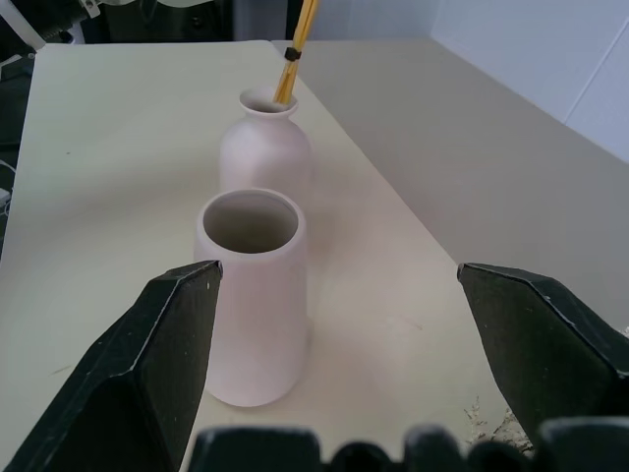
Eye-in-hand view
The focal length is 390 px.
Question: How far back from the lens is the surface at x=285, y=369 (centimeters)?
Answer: Around 24.4 centimeters

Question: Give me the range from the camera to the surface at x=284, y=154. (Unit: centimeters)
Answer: Around 29.6 centimeters

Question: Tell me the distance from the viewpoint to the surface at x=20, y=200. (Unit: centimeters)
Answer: Around 38.1 centimeters

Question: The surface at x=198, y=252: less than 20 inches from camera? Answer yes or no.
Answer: Yes

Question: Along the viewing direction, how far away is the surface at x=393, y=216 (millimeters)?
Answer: Around 433 millimeters

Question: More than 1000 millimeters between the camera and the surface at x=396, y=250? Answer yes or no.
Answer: No

